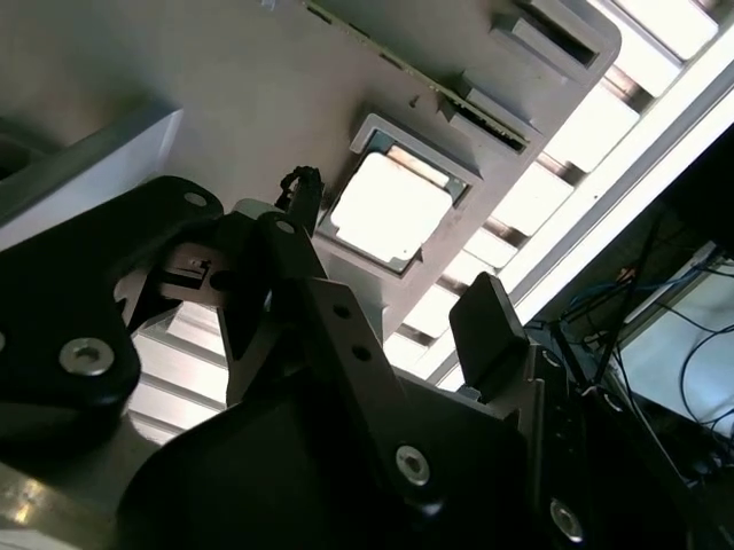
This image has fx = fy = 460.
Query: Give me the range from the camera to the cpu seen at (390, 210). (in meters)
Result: 0.197 metres.
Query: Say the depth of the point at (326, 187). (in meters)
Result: 0.209 metres.
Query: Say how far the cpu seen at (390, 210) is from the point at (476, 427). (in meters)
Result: 0.124 metres.
